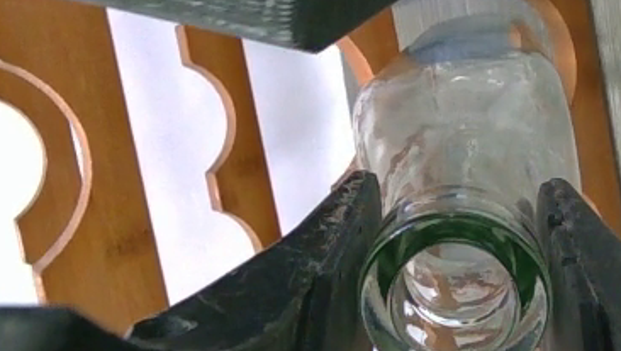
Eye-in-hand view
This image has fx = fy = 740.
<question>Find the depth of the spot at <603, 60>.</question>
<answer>13.7 inches</answer>
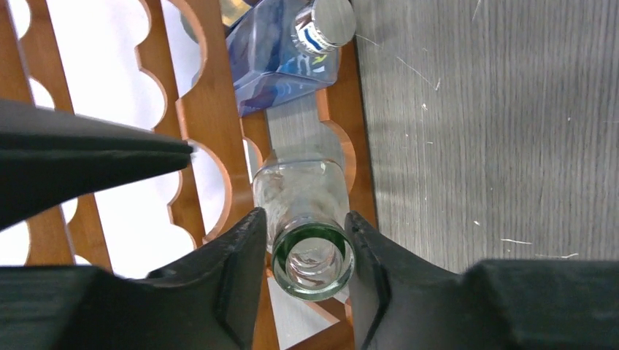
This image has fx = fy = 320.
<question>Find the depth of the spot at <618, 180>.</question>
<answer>5.6 inches</answer>
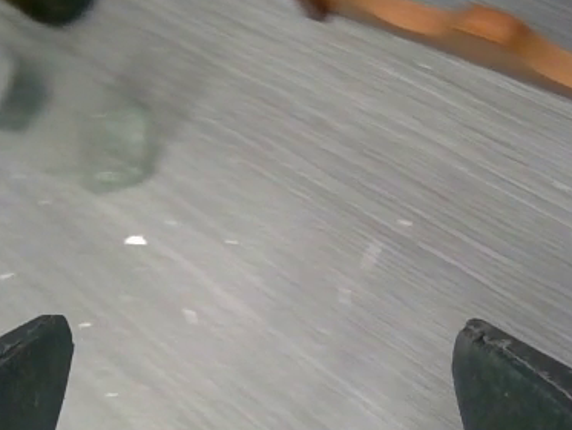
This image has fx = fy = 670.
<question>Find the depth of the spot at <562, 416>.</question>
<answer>3.7 inches</answer>
